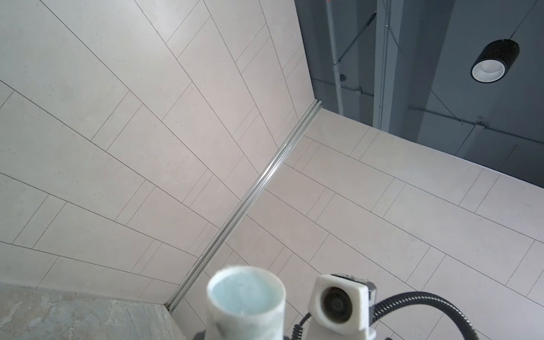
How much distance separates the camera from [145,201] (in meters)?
0.640

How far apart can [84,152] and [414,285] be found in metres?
0.882

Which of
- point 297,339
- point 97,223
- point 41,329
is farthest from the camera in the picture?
point 97,223

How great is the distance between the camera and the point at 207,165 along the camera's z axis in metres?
0.763

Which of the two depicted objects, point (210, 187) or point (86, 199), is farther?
point (210, 187)

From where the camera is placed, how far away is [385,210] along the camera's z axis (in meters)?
0.824

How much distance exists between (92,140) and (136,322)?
47.7cm

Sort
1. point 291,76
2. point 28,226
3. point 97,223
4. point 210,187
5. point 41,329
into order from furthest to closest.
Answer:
point 291,76, point 210,187, point 97,223, point 28,226, point 41,329

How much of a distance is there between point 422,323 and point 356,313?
0.661m

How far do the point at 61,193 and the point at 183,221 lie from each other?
35.6cm

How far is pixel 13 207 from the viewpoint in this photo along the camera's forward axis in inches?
16.41

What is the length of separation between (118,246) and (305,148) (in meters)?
0.727

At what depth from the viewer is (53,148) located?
0.444 m

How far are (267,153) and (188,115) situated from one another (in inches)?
15.15

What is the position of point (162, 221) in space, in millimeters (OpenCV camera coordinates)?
(-334, 147, 707)

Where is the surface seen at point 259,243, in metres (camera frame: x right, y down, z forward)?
(-0.047, 0.255, 0.882)

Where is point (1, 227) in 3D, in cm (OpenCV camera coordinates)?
(-53.1, 10.2, 41.0)

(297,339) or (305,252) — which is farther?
(305,252)

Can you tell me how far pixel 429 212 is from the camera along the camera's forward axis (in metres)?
0.790

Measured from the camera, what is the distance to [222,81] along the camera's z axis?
0.699 m

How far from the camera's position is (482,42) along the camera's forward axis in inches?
103.14

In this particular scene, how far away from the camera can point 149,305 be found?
732 mm

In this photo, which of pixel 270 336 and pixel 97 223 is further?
pixel 97 223
